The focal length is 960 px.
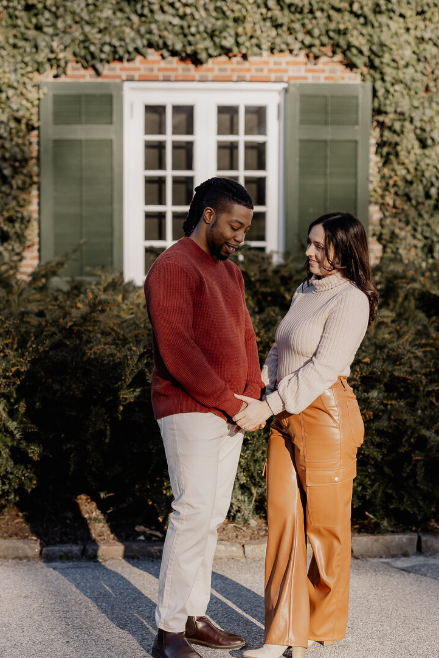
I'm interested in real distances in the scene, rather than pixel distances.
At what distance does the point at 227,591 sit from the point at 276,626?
0.93 m

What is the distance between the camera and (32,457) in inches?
210

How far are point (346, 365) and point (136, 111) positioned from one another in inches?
266

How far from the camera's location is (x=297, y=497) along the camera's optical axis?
374 cm

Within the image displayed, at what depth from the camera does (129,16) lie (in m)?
9.46

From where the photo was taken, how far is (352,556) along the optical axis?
5.20 metres

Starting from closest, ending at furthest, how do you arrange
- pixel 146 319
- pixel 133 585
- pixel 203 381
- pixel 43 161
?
pixel 203 381
pixel 133 585
pixel 146 319
pixel 43 161

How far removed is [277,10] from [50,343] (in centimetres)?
522

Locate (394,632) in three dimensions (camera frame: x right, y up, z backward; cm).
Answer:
(73, -126, -399)

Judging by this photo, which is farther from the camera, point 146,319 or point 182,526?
point 146,319

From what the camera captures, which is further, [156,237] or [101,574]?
[156,237]

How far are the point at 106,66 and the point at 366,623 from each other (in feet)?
22.8

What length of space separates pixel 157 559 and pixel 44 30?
616 cm

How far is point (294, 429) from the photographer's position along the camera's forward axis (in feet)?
12.1

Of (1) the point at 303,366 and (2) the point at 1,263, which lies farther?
(2) the point at 1,263

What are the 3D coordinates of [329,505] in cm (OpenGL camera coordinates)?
(42, -68, -369)

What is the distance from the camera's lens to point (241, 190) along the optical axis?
3546 mm

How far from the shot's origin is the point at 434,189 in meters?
9.67

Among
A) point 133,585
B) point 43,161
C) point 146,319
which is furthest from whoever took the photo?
point 43,161

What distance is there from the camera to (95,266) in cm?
964

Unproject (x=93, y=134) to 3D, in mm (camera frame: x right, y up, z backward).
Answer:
(-1264, 1949, -9604)

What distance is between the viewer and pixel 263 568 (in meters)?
5.05

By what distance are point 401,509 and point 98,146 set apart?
18.3 ft
